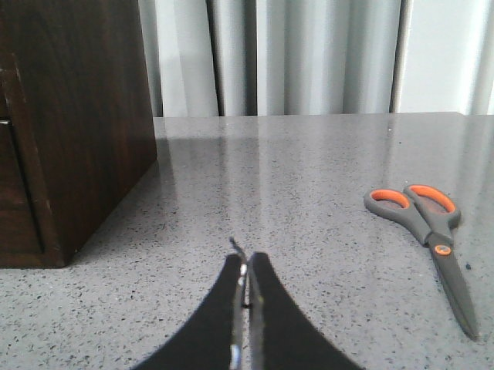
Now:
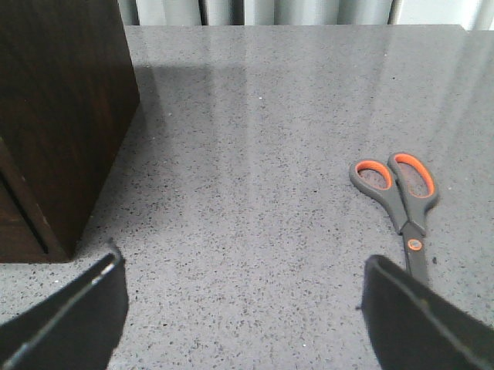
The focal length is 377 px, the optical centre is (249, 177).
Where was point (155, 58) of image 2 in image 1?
[175, 134]
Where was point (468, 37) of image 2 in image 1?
[468, 119]
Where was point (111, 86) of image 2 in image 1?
[132, 125]
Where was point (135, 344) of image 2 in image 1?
[124, 336]
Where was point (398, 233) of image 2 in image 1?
[423, 244]
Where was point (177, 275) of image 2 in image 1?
[179, 278]
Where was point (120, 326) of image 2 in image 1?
on the gripper
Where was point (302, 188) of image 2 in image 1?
[316, 213]
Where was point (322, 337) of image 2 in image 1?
[346, 332]
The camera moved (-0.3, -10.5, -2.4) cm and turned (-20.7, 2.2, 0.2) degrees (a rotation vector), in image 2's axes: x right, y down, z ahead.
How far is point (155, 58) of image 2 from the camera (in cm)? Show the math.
In image 1: (175, 134)
Lens distortion: small
Corrected for the turn = (175, 134) rotated by (20.7, -2.2, -0.2) degrees = (150, -18)
Disparity in y = -18 - 58 = -76 px
Pixels from centre = -18 - 177 = -195 px
Depth = (focal length * move down - pixels from centre * move ahead) / disparity = (377 * (-10.5) - (-195) * (-2.4)) / (-76) = (-3958.5 - 468) / (-76) = -4426.5 / (-76) = 58.2 cm
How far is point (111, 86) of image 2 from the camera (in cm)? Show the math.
In image 1: (132, 125)
Lens distortion: small
Corrected for the turn = (132, 125) rotated by (20.7, -2.2, -0.2) degrees = (99, -30)
Disparity in y = -30 - 86 = -116 px
Pixels from centre = -30 - 177 = -207 px
Depth = (focal length * move down - pixels from centre * move ahead) / disparity = (377 * (-10.5) - (-207) * (-2.4)) / (-116) = (-3958.5 - 496.8) / (-116) = -4455.3 / (-116) = 38.4 cm
